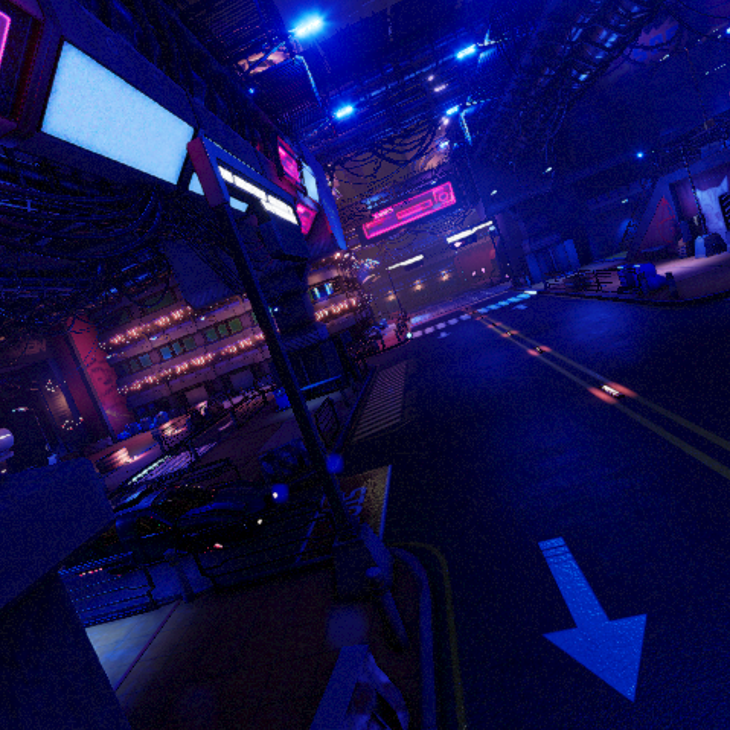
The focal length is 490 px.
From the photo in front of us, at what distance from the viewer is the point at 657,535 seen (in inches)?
275

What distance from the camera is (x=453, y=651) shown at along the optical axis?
6.08m

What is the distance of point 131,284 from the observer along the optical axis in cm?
3182

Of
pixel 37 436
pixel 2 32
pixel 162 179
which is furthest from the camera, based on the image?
pixel 37 436

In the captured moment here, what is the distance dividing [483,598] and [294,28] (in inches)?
658

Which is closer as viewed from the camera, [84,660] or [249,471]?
[84,660]

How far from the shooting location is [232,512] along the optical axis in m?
10.7

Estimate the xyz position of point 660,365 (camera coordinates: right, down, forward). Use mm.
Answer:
(7767, 8, 13605)

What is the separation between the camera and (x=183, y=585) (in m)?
9.06

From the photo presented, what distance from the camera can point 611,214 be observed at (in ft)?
144

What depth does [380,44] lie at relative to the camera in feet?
104

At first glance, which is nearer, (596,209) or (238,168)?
(238,168)

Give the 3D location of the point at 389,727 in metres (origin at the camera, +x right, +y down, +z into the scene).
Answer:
(0.21, 3.47, 4.66)

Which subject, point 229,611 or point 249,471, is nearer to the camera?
point 229,611

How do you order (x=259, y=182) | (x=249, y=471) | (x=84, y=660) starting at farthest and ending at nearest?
(x=249, y=471) → (x=259, y=182) → (x=84, y=660)

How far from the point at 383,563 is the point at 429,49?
34420 mm

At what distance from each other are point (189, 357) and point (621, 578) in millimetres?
43501

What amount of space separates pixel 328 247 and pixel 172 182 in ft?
52.4

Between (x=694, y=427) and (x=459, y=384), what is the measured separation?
10.0 metres

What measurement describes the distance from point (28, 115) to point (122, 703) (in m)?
8.72

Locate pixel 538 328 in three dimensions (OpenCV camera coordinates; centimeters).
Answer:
(847, -180, 2490)

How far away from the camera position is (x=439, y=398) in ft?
60.2

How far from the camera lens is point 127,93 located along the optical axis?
8685 mm
